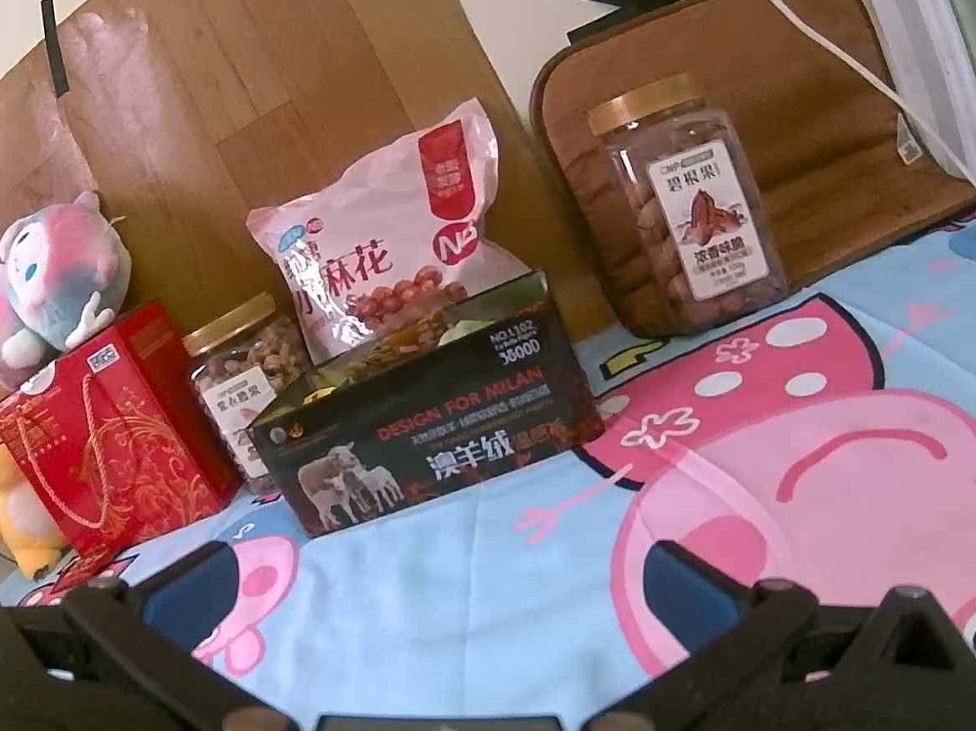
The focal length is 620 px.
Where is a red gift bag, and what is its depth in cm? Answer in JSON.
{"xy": [110, 437], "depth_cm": 51.6}
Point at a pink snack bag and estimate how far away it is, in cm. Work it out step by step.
Pixel: (387, 246)
Opposite edges: (291, 287), (496, 187)
Span in the image = √((496 − 291)² + (287 − 187)²) = 228 px
Physical span ≈ 19.5 cm
Distance from the camera = focal length × physical span / span in the image = 620 × 19.5 / 228 = 53.0 cm
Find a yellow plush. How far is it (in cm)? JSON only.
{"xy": [12, 516], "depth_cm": 57.2}
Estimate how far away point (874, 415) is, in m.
0.232
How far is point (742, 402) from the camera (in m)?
0.299
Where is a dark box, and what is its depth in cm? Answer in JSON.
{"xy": [401, 422], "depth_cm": 35.6}
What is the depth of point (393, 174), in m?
0.502
